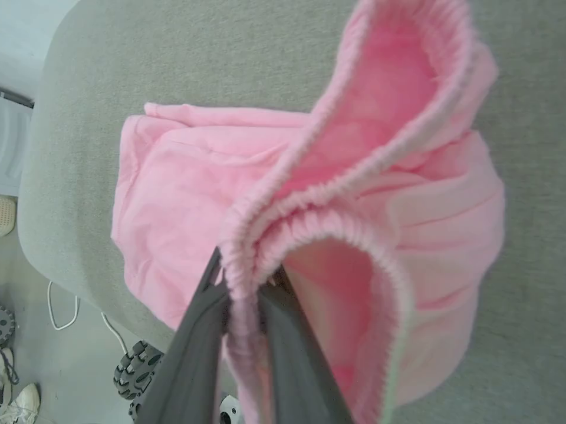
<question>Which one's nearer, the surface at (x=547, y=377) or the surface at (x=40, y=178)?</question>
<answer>surface at (x=547, y=377)</answer>
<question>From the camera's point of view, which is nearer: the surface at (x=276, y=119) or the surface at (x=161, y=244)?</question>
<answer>surface at (x=276, y=119)</answer>
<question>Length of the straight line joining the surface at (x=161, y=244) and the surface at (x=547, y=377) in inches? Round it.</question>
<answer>9</answer>
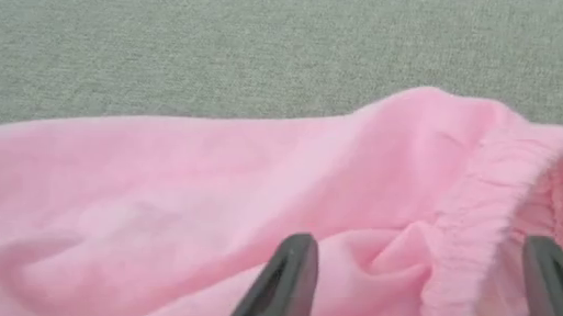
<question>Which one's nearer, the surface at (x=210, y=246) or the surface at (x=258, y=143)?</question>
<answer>surface at (x=210, y=246)</answer>
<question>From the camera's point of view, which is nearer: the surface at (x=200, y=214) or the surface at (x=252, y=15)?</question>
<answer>surface at (x=200, y=214)</answer>
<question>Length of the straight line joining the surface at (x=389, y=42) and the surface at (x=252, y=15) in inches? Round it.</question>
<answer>3</answer>
